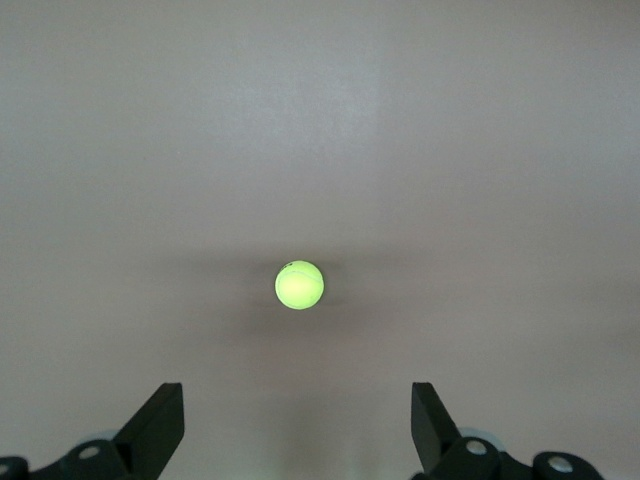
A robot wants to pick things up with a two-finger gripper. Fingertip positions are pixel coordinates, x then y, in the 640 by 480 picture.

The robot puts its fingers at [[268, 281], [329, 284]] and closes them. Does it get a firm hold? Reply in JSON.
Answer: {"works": true}

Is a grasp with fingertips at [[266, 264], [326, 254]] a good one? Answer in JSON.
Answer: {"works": false, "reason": "slips"}

